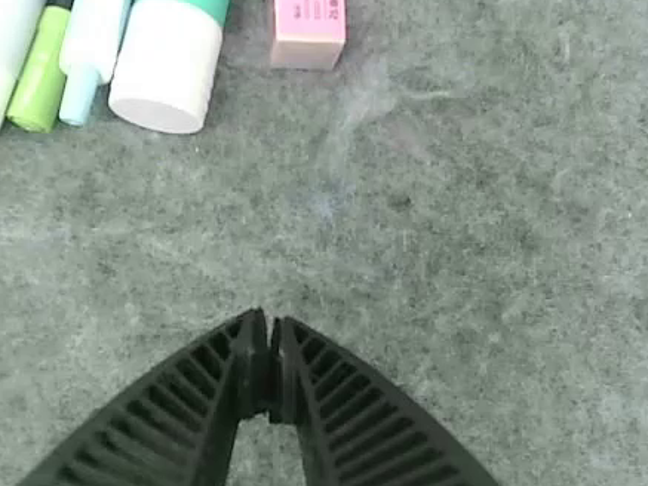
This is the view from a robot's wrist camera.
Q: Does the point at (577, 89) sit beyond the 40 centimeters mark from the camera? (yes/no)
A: No
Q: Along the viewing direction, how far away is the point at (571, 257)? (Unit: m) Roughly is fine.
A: 0.16
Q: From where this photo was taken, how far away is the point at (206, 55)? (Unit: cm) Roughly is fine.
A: 14
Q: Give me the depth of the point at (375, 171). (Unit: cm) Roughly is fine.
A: 16
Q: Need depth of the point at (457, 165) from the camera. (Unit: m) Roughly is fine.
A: 0.16
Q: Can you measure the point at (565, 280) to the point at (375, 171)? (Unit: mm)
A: 52
